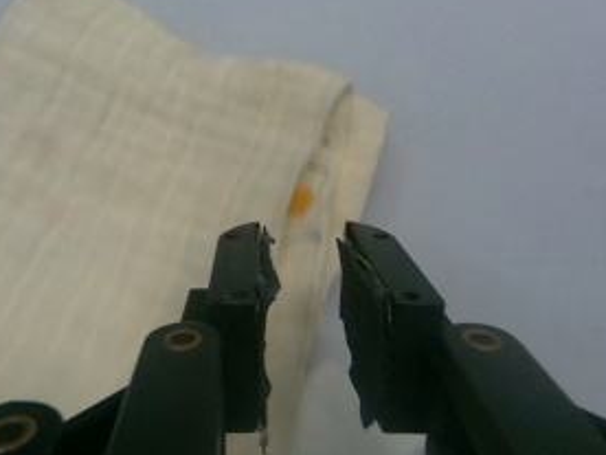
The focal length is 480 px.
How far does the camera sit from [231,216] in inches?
6.13

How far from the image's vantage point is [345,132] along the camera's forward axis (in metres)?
0.171

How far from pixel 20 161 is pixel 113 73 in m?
0.050

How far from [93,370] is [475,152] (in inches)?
5.61

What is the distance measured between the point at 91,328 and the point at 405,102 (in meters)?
0.135

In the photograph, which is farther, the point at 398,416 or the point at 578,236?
the point at 578,236

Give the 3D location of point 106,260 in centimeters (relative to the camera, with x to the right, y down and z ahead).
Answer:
(-6.4, 1.1, 15.0)

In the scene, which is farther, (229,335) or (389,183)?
(389,183)

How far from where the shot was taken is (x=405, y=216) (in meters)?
0.161

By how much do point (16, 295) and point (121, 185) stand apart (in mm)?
49

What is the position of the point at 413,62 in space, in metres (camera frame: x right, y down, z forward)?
(0.043, -0.064, 0.190)

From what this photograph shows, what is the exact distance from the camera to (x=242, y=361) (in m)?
0.075

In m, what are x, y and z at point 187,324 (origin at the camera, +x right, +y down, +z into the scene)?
(-0.018, 0.015, 0.073)

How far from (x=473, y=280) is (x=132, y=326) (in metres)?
0.105

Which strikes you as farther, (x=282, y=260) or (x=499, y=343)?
(x=282, y=260)

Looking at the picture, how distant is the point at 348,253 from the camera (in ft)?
0.313

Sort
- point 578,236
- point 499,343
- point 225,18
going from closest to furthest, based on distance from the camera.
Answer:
point 499,343 → point 578,236 → point 225,18

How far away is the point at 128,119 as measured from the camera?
175 mm

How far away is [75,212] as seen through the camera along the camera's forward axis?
6.20 inches

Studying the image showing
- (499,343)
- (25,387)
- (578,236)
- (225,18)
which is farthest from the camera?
(225,18)

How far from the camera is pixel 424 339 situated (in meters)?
0.075

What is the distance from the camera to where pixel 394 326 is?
7.5cm
